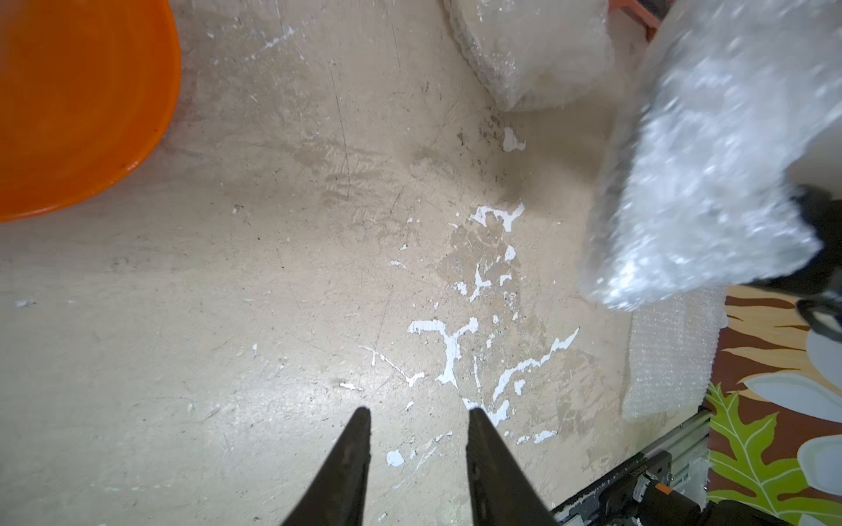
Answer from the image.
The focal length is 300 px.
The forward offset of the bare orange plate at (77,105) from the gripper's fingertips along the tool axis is 8.4 cm.
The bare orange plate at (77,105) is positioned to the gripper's left.
